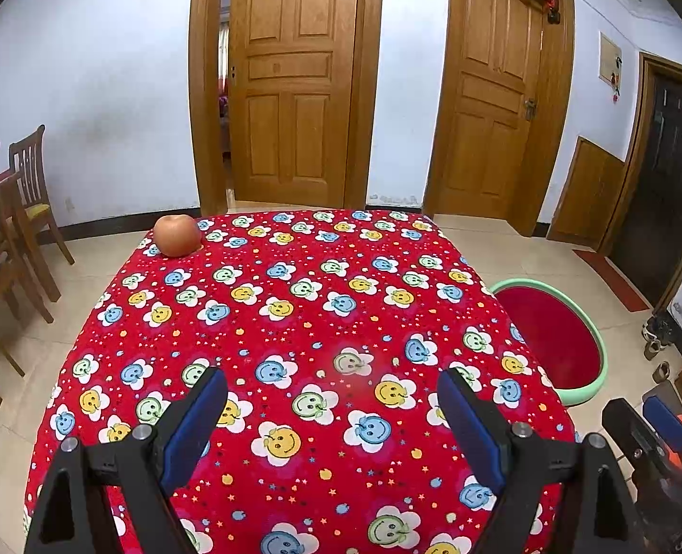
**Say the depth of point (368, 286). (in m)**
Approx. 0.36 meters

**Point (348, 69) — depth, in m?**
Approx. 1.35 meters

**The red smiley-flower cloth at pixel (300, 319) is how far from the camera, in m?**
Approx. 0.31 meters

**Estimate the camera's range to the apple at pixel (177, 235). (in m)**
Approx. 0.38 meters

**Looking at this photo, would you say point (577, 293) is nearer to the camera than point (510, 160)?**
Yep

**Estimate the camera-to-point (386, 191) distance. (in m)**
Approx. 1.64 meters

